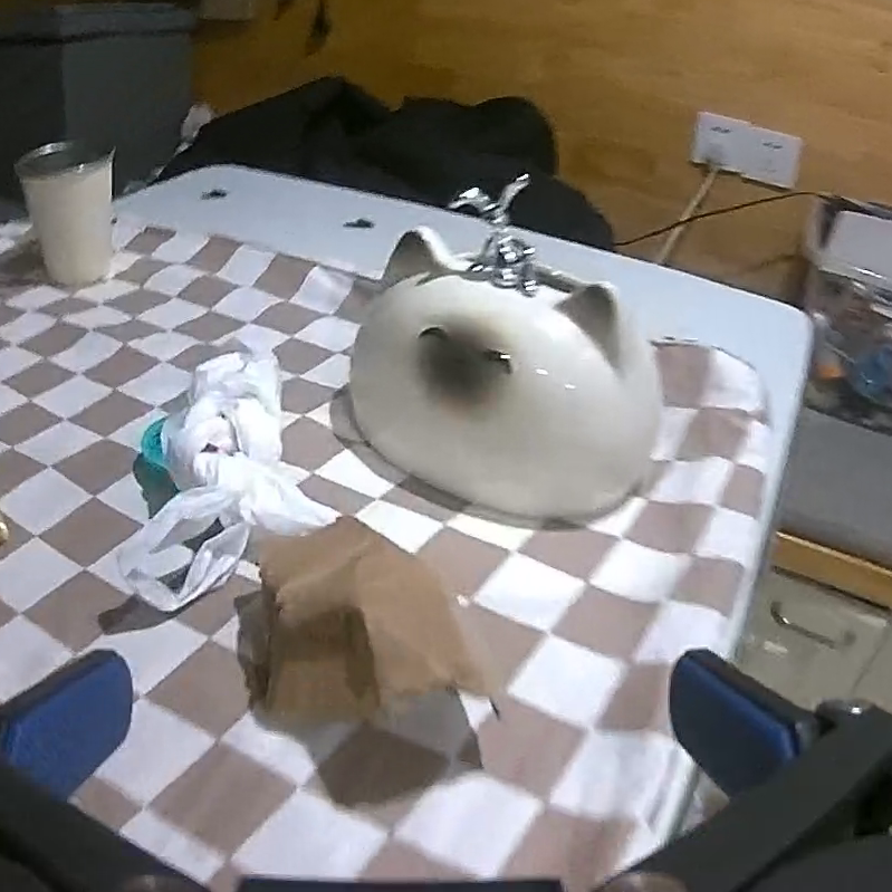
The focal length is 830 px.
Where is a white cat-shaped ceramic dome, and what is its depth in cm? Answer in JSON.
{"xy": [508, 399], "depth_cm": 39.2}
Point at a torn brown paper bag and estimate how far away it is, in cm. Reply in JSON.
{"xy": [363, 627], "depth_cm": 27.4}
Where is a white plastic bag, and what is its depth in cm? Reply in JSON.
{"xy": [229, 460], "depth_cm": 37.6}
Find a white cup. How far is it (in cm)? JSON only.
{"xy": [69, 214], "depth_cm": 59.7}
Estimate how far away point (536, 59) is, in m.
1.274
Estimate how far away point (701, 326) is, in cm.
63.9
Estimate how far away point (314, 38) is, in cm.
143.5
